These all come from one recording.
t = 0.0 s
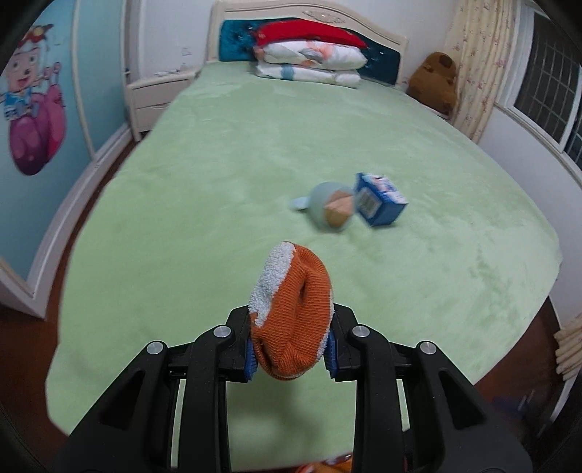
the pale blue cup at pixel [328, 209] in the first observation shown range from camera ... 25.5 cm
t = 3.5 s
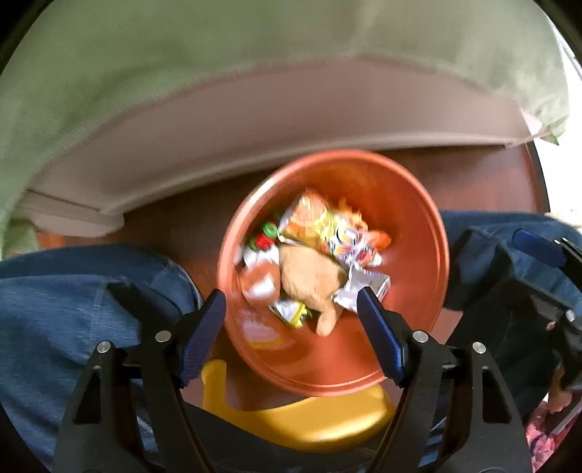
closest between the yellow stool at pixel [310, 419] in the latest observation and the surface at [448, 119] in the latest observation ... the yellow stool at pixel [310, 419] in the latest observation
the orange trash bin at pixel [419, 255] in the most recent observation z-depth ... 24.7 cm
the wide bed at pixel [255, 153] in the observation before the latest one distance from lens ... 37.6 cm
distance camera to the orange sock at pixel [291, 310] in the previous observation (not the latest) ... 7.5 cm
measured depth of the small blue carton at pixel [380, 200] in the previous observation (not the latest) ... 27.3 cm
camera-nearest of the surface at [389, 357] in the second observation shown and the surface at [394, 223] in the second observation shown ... the surface at [389, 357] in the second observation shown
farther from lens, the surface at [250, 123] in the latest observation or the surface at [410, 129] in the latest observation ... the surface at [410, 129] in the latest observation
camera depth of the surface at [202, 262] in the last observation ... 40.0 cm
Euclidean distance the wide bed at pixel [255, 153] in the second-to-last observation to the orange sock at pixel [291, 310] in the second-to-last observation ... 35.4 cm
